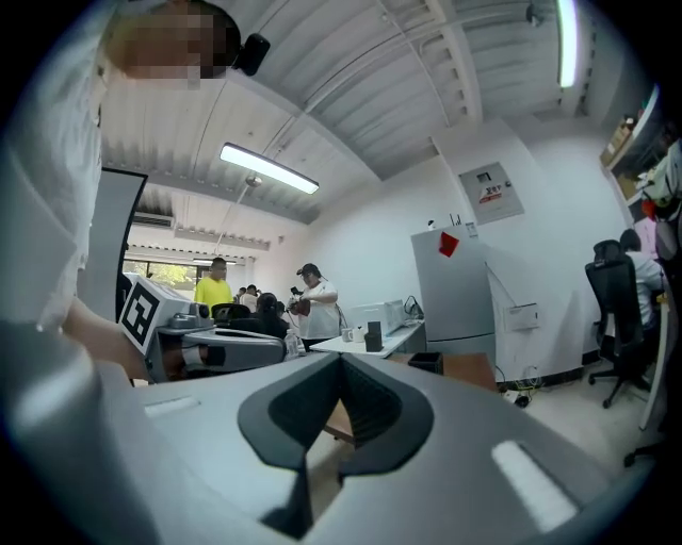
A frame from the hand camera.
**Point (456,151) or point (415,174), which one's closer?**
Point (456,151).

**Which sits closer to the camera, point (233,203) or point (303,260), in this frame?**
Point (233,203).

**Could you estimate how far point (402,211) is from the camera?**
1.97 m.

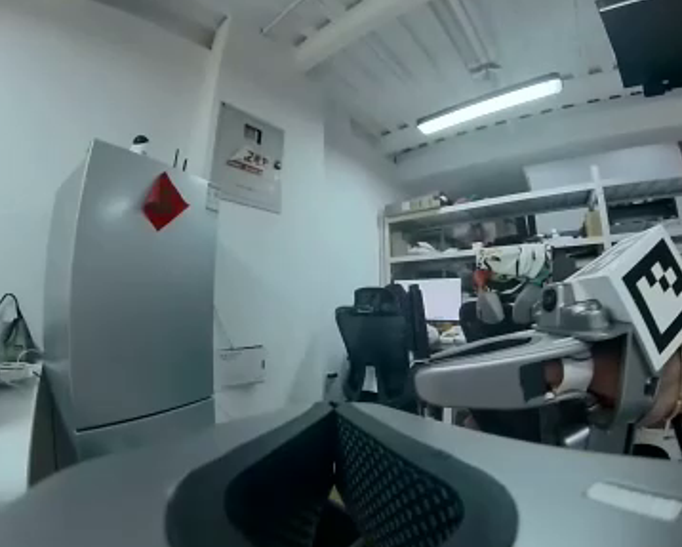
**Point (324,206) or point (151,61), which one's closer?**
Point (151,61).

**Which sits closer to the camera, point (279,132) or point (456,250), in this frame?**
Point (279,132).

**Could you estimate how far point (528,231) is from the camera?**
2.80 m.

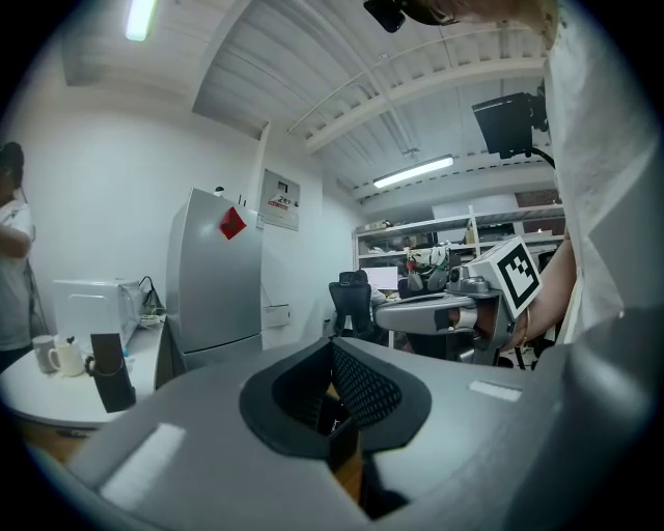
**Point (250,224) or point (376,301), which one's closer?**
Point (250,224).

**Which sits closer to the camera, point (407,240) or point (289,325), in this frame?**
Point (289,325).

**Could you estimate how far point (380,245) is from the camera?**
3.21 m.

